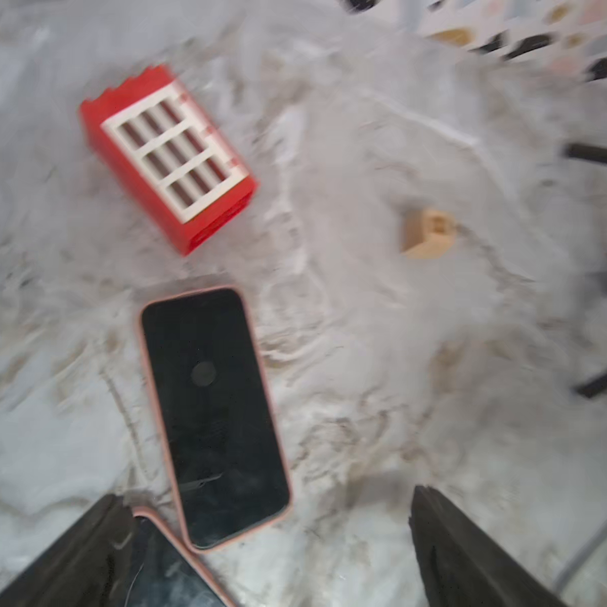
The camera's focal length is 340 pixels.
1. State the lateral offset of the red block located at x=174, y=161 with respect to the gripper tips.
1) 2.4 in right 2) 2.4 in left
2)
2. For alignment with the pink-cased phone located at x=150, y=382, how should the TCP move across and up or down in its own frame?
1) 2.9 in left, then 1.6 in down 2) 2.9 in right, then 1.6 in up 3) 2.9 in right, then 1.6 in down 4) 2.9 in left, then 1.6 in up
1)
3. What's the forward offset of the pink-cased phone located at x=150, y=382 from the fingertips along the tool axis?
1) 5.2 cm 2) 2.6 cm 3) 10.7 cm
3)
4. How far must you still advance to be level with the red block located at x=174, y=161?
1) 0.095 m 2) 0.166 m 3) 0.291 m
2)
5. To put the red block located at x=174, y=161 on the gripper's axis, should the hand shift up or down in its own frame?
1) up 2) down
1)
